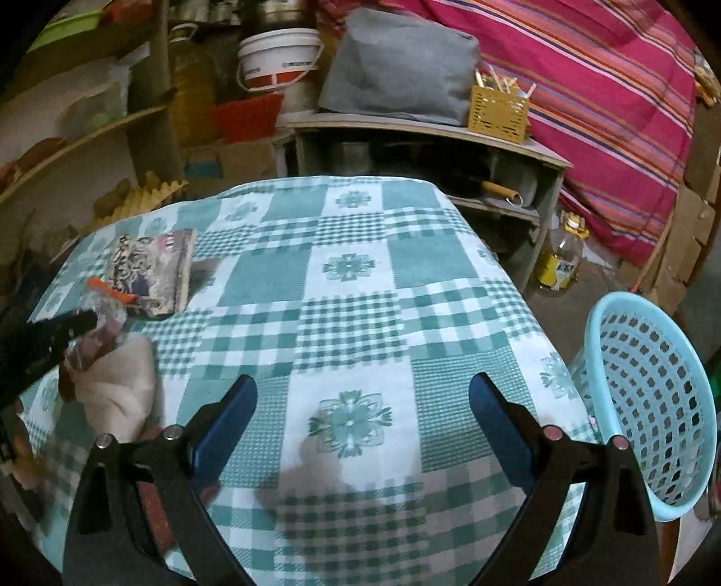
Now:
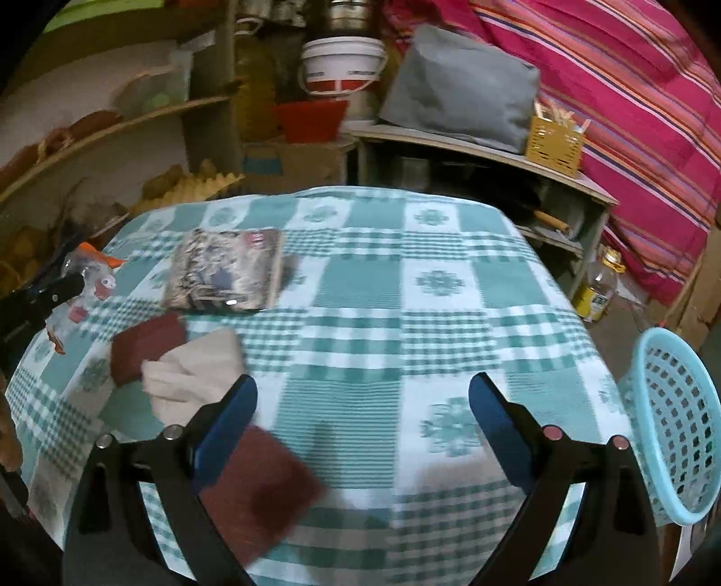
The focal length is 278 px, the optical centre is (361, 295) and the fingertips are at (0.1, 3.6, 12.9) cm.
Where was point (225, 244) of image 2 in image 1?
[143, 250]
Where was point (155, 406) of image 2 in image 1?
[88, 415]
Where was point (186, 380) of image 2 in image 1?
[108, 389]
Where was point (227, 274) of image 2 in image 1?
[145, 280]
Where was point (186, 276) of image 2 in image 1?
[114, 285]
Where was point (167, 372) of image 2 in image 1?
[95, 382]
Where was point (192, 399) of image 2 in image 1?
[113, 406]
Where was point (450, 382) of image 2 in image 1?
[344, 375]
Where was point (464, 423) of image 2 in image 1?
[357, 420]
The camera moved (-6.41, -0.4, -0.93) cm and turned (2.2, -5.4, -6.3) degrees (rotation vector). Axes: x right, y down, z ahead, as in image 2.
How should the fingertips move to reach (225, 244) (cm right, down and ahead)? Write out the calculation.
In image 1: (143, 250)
Lens distortion: too large to triangulate
Depth by eye ≈ 24.2 cm
Right of the camera ≈ -13.1 cm
Down from the camera ≈ -5.0 cm
From the fingertips = (right, down, depth) − fingertips = (-13.1, -5.0, 24.2) − (0.1, 3.6, 12.9) = (-13.2, -8.6, 11.3) cm
Would closing now pinch that exact spot? no
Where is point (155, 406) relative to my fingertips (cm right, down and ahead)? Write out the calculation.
In image 1: (88, 415)
Lens distortion: too large to triangulate
Depth by eye ≈ 14.7 cm
Right of the camera ≈ -14.9 cm
Down from the camera ≈ 8.0 cm
From the fingertips = (right, down, depth) − fingertips = (-14.9, 8.0, 14.7) − (0.1, 3.6, 12.9) = (-15.0, 4.4, 1.8) cm
Would closing now pinch that exact spot? no
